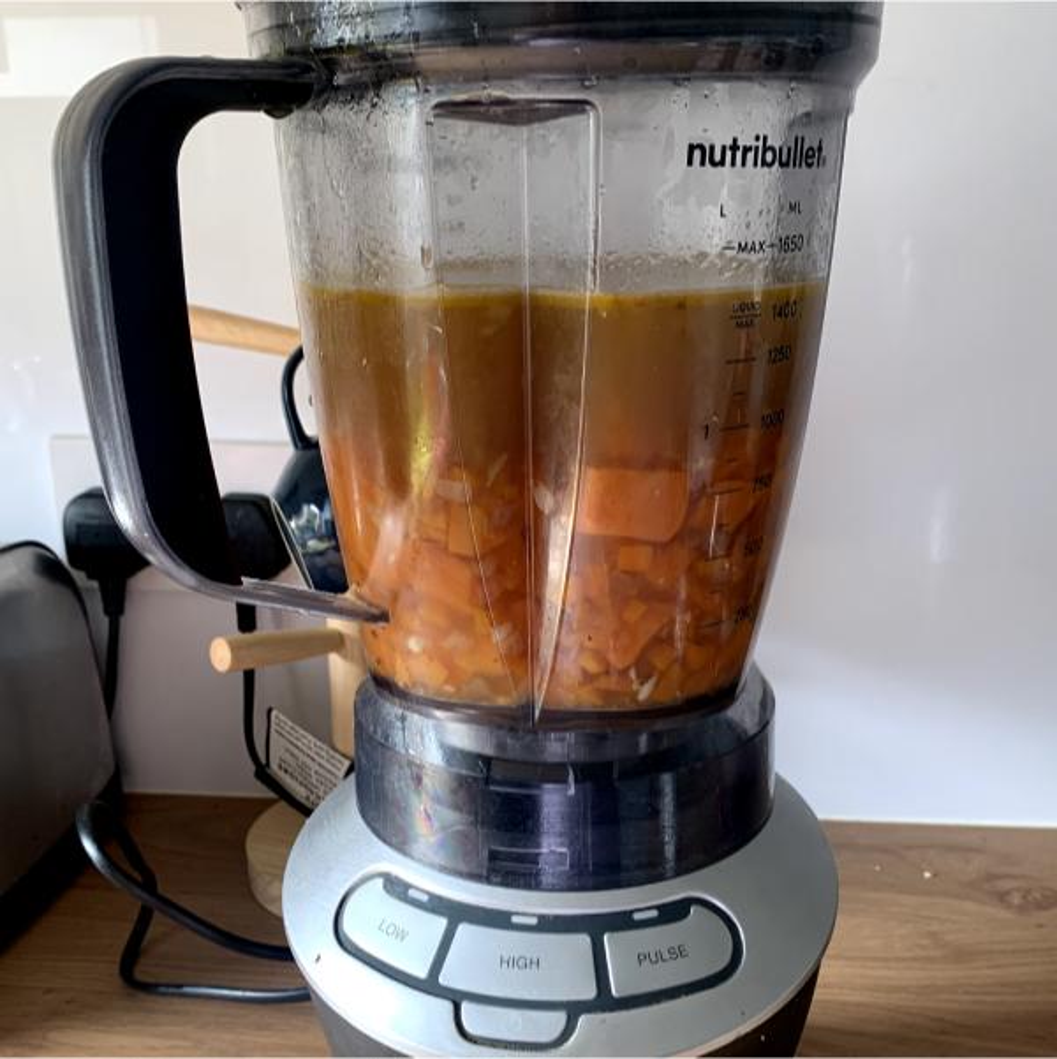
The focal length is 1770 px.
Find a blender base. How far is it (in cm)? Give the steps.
Location: (559, 948)
Opposite edges: (295, 948), (823, 948)
Apparent size = 823 - 295 = 528 px
Real size ≈ 17.4 cm
Depth = focal length * real size / apparent size = 1770 * 17.4 / 528 = 58.3 cm
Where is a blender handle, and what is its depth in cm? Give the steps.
Location: (150, 307)
Opposite edges: (134, 64), (182, 582)
Apparent size = sqrt((182 - 134)^2 + (582 - 64)^2) = 520 px
Real size ≈ 15.8 cm
Depth = focal length * real size / apparent size = 1770 * 15.8 / 520 = 53.8 cm
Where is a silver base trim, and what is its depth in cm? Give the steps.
Location: (686, 1022)
Opposite edges: (289, 938), (828, 933)
Apparent size = sqrt((828 - 289)^2 + (938 - 933)^2) = 539 px
Real size ≈ 18.1 cm
Depth = focal length * real size / apparent size = 1770 * 18.1 / 539 = 59.4 cm
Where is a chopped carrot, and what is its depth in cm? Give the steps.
Location: (633, 503)
Opposite edges: (580, 503), (686, 504)
Apparent size = sqrt((686 - 580)^2 + (504 - 503)^2) = 106 px
Real size ≈ 3.5 cm
Depth = focal length * real size / apparent size = 1770 * 3.5 / 106 = 58.4 cm
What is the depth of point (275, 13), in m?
0.559
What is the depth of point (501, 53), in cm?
52.7
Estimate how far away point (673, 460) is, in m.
0.577
